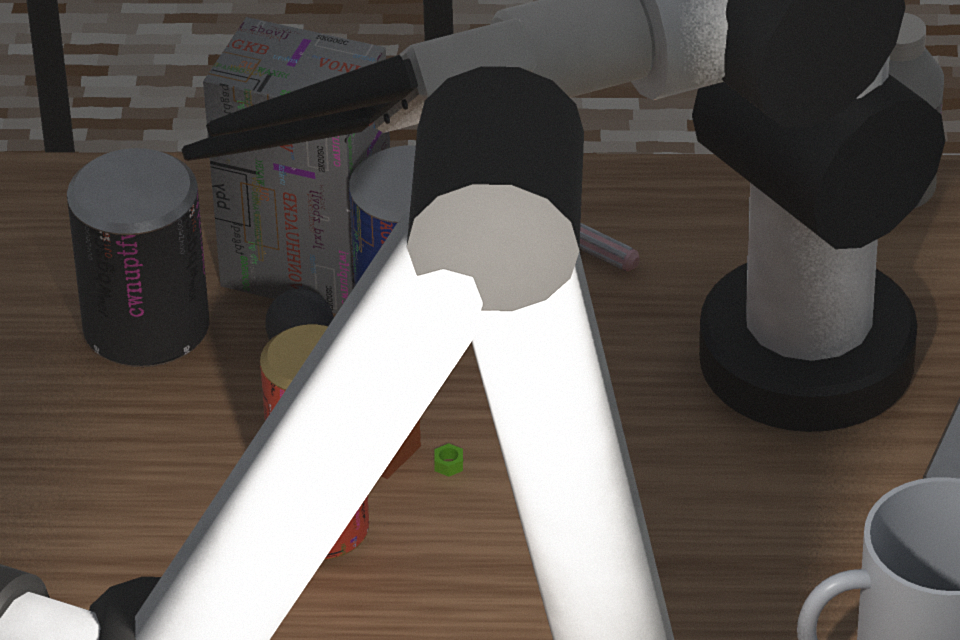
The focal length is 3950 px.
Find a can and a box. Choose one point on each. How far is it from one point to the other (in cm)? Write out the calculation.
Can: pixel (139, 257), depth ≈ 222.2 cm
Box: pixel (286, 186), depth ≈ 226.0 cm
Offset across the image ≈ 9.1 cm
Depth offset = 226.0 - 222.2 = 3.8 cm
Distance = sqrt(offset across the image^2 + depth offset^2) = sqrt(9.1^2 + 3.8^2) = 9.9 cm
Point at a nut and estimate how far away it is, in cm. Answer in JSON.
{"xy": [448, 454], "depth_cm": 222.0}
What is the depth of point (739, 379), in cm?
222.2
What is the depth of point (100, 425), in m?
2.248
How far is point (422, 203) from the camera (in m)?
1.602
